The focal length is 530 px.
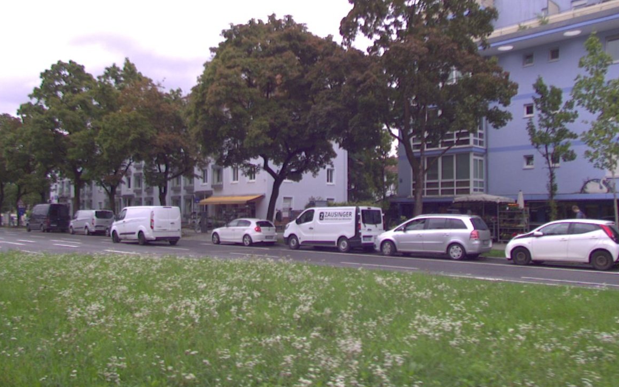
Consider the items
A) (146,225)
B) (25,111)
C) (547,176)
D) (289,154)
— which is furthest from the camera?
(25,111)

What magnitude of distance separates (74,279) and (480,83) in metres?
18.3

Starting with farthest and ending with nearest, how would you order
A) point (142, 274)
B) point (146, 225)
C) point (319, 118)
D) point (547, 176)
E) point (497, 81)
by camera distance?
point (547, 176), point (146, 225), point (319, 118), point (497, 81), point (142, 274)

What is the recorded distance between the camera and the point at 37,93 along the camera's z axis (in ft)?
158

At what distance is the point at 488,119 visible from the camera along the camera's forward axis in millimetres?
30778

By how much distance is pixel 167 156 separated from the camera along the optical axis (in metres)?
39.0

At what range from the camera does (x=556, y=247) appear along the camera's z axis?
1610cm

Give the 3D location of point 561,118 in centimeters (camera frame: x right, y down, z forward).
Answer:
(1142, -331, 2409)

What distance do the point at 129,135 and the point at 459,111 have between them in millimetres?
24712

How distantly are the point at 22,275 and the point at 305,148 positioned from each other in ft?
73.8

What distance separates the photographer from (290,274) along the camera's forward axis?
963 centimetres

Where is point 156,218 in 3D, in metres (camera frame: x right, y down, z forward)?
(-7.40, 1.19, 25.60)

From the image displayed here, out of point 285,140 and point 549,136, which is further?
point 285,140

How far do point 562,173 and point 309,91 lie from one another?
545 inches

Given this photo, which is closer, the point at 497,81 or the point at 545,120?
the point at 497,81

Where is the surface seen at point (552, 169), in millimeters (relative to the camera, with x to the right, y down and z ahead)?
(11806, -1109, 25829)

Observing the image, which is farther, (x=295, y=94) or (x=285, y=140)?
(x=285, y=140)

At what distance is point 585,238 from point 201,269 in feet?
37.4

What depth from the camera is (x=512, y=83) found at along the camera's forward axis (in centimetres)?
2157

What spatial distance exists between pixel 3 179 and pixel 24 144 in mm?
13140

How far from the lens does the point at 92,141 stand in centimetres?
4130

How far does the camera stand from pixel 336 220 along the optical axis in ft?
73.9

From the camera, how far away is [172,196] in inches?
2152
